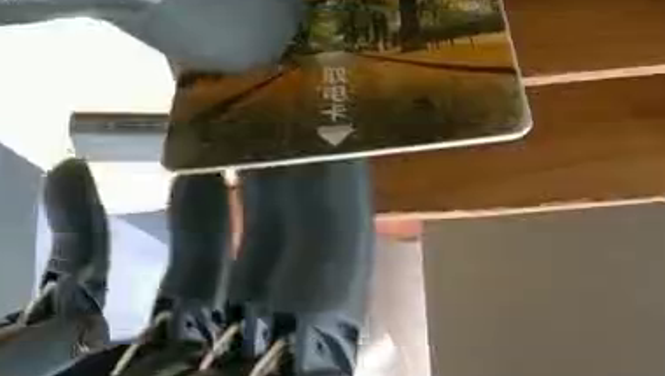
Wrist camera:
Compared with the spot at pixel <625, 188>, is the spot at pixel <259, 109> closer to the camera? Reply YES or NO. Answer: YES
Distance between the spot at pixel <259, 109> and the spot at pixel <198, 149> please Answer: 1.2cm
how far away is the spot at pixel <417, 69> from the spot at pixel <317, 46> Answer: 1.8cm
